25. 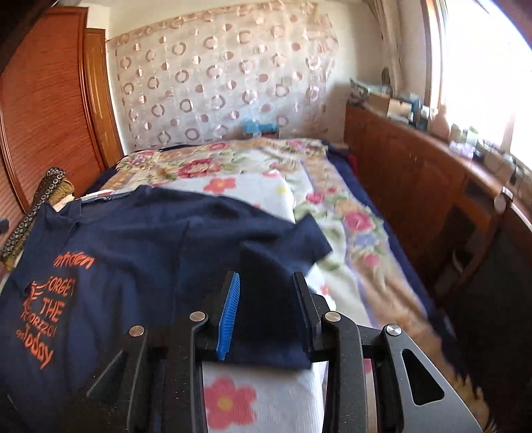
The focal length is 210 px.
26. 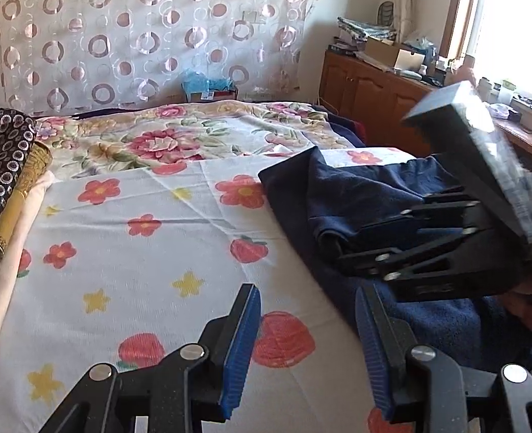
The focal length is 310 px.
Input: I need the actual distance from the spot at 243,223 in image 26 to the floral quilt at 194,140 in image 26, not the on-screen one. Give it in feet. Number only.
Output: 2.8
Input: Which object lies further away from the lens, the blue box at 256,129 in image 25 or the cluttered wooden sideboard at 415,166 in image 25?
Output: blue box
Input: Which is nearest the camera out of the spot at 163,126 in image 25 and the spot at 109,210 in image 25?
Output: spot at 109,210 in image 25
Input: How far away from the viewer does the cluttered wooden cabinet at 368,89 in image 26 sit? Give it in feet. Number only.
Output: 5.8
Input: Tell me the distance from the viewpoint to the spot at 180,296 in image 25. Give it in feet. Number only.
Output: 0.6
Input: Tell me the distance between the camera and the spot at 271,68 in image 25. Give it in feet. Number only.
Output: 4.7
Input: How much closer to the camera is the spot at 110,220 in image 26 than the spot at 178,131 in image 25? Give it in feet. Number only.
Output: 4.8
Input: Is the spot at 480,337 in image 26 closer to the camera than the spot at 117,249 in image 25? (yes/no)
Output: yes
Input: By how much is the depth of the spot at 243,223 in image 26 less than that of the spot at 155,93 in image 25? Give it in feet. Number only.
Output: 3.8
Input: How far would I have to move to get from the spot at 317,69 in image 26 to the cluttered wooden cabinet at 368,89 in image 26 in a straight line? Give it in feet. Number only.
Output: 1.7
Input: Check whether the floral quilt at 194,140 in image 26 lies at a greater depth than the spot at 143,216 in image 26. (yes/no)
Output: yes
